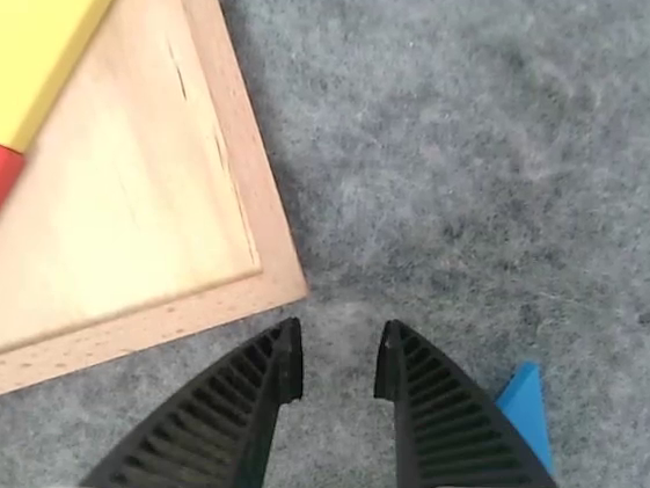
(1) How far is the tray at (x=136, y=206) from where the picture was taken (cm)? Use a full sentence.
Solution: From the look of it, the tray at (x=136, y=206) is 14.8 cm from the camera.
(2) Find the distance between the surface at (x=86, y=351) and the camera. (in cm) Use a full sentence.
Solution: The distance between the lens and the surface at (x=86, y=351) is 13.8 cm.
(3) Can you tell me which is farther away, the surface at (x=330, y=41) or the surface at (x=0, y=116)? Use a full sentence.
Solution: Between the surface at (x=330, y=41) and the surface at (x=0, y=116), the greater distance from the camera belongs to the surface at (x=330, y=41).
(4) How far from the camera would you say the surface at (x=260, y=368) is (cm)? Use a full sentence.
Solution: The image puts the surface at (x=260, y=368) at a depth of 11.5 cm.
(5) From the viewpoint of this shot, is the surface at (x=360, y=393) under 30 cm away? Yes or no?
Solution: Yes.
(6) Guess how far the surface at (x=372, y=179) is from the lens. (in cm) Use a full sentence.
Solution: The surface at (x=372, y=179) appears at a camera distance of 15.6 cm.
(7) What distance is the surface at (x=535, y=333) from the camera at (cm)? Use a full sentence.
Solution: Looking through the camera, the surface at (x=535, y=333) is about 15.9 cm away.
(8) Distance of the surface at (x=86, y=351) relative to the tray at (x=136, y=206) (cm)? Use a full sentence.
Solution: The distance of the tray at (x=136, y=206) from the surface at (x=86, y=351) is about 4.1 cm.
